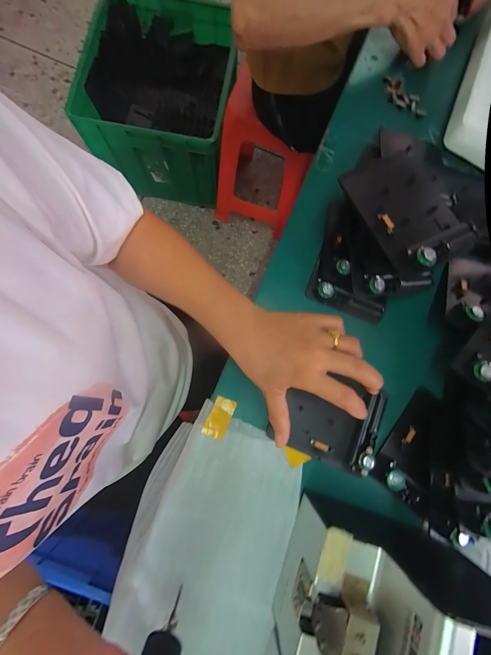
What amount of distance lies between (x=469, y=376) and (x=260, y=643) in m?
0.373

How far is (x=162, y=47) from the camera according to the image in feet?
3.068

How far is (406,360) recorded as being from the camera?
0.362 metres

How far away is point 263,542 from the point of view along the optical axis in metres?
0.298

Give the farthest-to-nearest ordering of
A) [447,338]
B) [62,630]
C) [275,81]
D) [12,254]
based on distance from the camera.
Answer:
[275,81] > [447,338] > [62,630] > [12,254]

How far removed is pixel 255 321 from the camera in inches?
9.78

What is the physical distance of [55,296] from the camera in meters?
0.183

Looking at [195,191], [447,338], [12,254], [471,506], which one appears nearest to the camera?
[12,254]

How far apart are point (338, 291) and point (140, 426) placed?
34.1cm

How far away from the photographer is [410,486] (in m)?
0.311

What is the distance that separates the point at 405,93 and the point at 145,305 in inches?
21.23

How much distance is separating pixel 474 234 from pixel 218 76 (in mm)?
1181

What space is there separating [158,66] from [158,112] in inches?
9.50

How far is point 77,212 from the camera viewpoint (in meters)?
0.197

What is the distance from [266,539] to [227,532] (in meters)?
0.046

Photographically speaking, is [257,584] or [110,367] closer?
[110,367]

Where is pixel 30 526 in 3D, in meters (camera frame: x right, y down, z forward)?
(-0.155, 0.143, 0.187)

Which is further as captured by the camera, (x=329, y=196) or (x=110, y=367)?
(x=329, y=196)

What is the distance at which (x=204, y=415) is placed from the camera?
0.317 metres

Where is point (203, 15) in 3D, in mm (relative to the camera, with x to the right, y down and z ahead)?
(-146, -1104, 899)

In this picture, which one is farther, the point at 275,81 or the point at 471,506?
the point at 275,81

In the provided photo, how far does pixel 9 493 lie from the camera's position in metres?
0.165

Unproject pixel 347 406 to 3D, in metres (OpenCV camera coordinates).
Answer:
(0.096, 0.073, 0.239)
